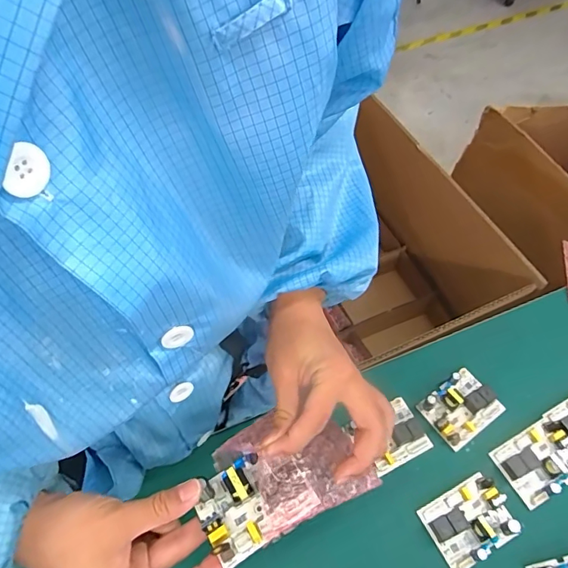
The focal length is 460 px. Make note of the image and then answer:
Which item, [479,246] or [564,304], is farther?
[479,246]

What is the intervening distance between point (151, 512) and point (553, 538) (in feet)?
1.28

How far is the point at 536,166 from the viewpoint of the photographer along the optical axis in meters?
0.90

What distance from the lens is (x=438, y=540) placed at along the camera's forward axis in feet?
1.46

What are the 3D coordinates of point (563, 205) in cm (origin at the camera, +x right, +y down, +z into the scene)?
(52.9, -14.8, 85.2)

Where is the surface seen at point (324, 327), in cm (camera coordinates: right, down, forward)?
(3.4, 3.6, 37.6)

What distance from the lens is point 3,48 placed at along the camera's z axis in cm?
13.9

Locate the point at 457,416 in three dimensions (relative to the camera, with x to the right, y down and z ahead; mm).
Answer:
(195, 149, 510)

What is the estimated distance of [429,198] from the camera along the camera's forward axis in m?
0.79

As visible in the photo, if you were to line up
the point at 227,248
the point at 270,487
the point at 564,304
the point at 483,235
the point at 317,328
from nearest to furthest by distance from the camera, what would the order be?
the point at 227,248, the point at 270,487, the point at 317,328, the point at 564,304, the point at 483,235

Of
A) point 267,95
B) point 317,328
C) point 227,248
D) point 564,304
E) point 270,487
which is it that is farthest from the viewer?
point 564,304

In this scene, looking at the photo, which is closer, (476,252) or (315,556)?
(315,556)

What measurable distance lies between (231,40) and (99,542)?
1.010ft

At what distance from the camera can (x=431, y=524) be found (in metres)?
0.45

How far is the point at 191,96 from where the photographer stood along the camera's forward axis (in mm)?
212

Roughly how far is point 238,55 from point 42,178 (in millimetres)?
98

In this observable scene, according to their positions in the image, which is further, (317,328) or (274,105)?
(317,328)

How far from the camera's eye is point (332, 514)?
479 mm

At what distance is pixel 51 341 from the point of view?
0.24m

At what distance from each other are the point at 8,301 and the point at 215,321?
0.11m

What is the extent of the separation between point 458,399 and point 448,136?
1772 millimetres

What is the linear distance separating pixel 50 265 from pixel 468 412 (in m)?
0.46

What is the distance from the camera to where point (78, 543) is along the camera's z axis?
0.30m
